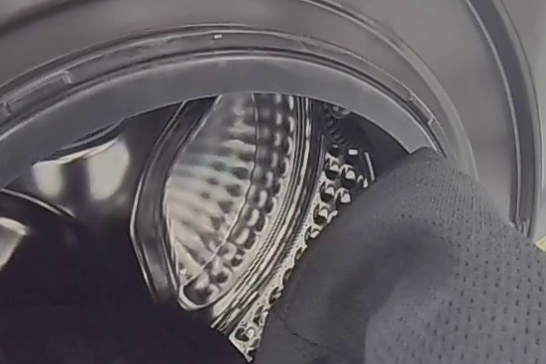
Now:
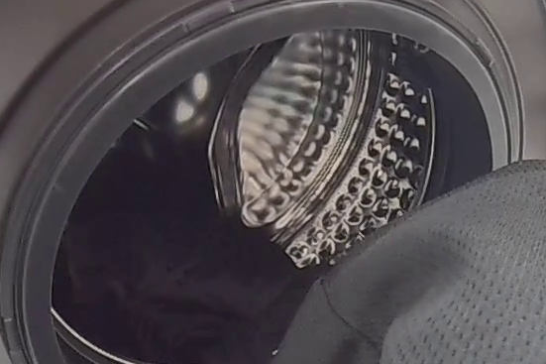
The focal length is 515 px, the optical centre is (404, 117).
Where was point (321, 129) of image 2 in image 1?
[263, 196]
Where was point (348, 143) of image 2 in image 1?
[292, 210]
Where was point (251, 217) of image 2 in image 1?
[189, 299]
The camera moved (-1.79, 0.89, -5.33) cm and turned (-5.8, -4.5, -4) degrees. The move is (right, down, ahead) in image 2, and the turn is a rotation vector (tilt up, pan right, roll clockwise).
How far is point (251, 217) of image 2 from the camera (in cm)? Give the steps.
Same point in image 1: (189, 299)
Lens distortion: too large to triangulate
Depth by eye ≈ 60.3 cm
